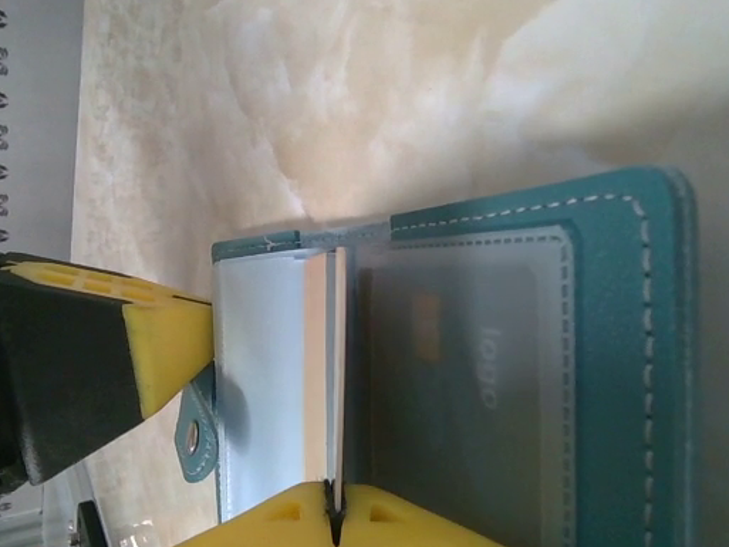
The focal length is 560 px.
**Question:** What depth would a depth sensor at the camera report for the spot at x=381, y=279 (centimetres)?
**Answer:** ~11.5 cm

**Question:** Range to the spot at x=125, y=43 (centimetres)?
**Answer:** ~27.7 cm

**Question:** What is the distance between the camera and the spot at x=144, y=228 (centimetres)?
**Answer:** ~26.3 cm

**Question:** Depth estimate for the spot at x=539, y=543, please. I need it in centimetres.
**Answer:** ~8.2 cm

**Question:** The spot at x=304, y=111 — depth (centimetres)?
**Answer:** ~14.7 cm

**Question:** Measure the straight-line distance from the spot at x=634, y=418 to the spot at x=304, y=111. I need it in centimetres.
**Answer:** ~10.9 cm

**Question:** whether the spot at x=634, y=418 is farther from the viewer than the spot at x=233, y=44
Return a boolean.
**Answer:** false

